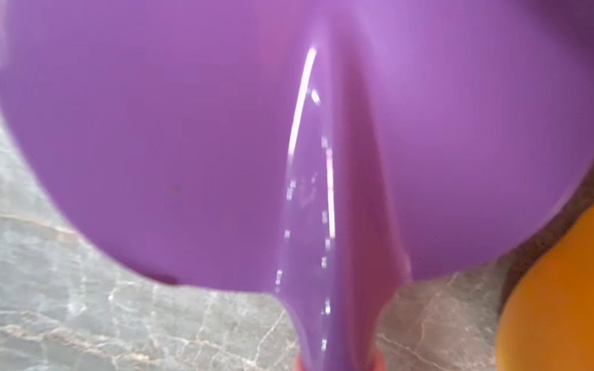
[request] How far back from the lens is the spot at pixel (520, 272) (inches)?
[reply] Roughly 5 inches from the viewpoint.
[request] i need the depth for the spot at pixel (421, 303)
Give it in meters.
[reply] Depth: 0.12 meters.
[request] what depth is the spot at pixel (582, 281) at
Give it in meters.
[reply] 0.09 meters, roughly.
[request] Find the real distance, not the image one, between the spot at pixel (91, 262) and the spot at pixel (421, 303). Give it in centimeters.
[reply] I get 10 centimeters.
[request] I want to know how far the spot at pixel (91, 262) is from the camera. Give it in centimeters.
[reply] 12 centimeters from the camera.
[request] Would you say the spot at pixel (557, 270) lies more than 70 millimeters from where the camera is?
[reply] Yes
